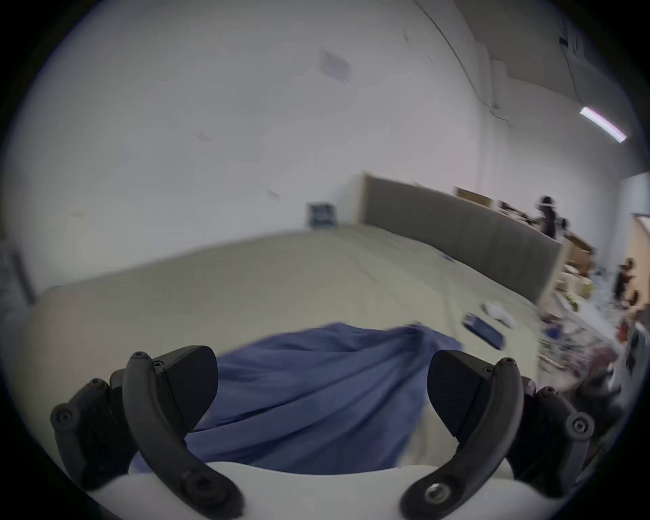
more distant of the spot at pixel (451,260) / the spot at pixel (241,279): spot at pixel (451,260)
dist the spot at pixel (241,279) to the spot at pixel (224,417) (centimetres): 43.3
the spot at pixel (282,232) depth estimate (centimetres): 102.4
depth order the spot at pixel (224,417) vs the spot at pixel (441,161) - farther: spot at pixel (441,161)
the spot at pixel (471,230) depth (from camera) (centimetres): 69.5
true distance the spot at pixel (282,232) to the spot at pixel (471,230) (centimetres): 94.9
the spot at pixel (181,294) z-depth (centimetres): 46.8
